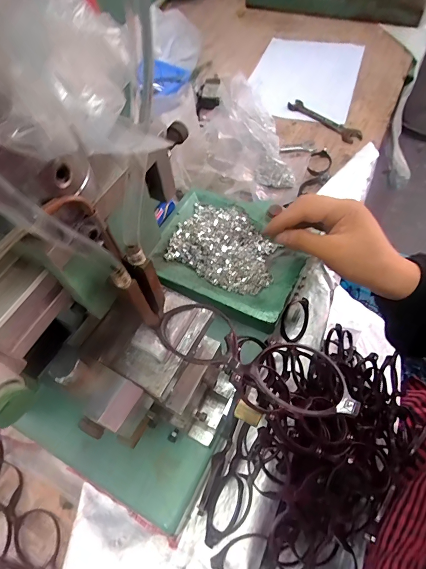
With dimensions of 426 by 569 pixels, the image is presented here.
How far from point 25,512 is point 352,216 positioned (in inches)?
18.42

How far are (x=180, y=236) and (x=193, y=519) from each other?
335 millimetres

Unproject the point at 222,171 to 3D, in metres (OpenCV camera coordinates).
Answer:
(0.018, -0.203, 0.615)

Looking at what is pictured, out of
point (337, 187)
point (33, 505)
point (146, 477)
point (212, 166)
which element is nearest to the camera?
point (146, 477)

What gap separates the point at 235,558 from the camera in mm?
334

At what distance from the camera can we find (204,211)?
0.508m

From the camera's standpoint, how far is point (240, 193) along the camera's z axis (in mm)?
616

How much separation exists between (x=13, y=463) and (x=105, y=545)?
147 mm

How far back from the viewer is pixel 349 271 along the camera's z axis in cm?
34.3

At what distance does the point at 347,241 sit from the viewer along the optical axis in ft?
1.084

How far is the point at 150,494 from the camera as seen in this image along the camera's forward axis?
326 mm

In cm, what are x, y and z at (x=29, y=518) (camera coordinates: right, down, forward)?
(-20.0, 25.5, 37.3)

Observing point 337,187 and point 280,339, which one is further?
point 337,187

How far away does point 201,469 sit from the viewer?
1.086 ft

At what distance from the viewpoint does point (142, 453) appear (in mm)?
341

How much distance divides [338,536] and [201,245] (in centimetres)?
35.6

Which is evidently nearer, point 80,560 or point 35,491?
point 80,560

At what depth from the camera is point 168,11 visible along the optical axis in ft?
2.863

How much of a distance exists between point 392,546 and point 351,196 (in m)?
0.470

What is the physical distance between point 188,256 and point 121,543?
0.326 meters

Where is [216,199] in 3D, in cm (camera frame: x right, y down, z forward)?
(0.5, -13.1, 52.2)

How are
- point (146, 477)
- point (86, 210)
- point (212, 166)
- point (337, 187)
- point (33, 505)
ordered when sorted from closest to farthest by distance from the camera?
point (86, 210) < point (146, 477) < point (33, 505) < point (337, 187) < point (212, 166)
